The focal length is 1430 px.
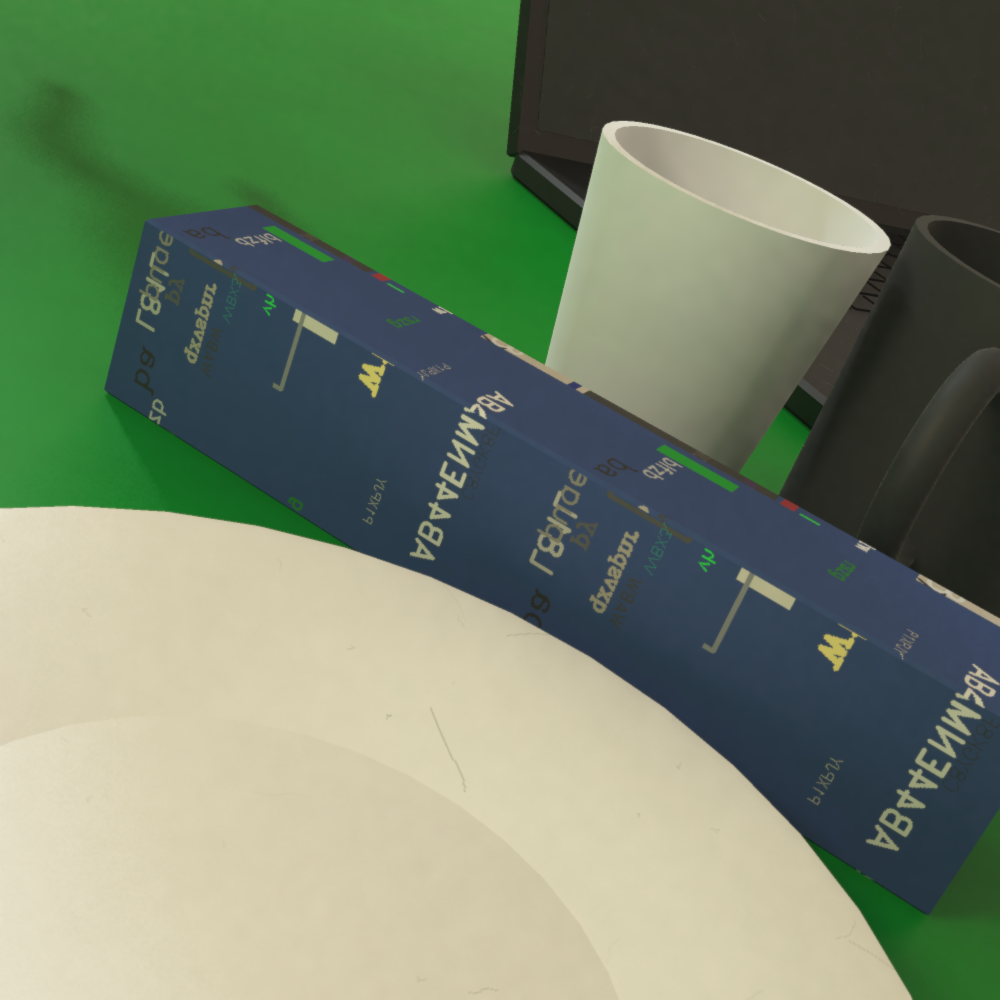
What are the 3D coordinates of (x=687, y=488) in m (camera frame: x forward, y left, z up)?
(0.278, -0.036, 0.002)

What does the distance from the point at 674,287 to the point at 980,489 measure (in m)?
0.085

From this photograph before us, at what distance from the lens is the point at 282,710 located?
23.8 centimetres

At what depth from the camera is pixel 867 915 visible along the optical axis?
25.3 centimetres

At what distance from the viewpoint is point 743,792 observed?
0.799 ft

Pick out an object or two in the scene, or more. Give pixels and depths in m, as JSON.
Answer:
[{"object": "cup", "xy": [704, 285], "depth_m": 0.315}, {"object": "mug", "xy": [890, 397], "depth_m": 0.339}]

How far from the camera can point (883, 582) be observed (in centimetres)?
27.1

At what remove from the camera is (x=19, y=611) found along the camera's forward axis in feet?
0.743

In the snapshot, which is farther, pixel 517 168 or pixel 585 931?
pixel 517 168

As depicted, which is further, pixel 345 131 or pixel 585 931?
pixel 345 131

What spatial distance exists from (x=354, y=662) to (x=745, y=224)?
13.0 cm

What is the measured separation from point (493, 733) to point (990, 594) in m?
0.152

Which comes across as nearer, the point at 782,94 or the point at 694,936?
the point at 694,936

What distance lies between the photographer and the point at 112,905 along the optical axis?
0.630 ft

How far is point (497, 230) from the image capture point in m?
0.531

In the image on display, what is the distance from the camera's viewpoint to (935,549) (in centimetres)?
33.7

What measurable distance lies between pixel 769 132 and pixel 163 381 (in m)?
0.441

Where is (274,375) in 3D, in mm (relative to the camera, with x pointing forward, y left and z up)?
(297, 47, 26)
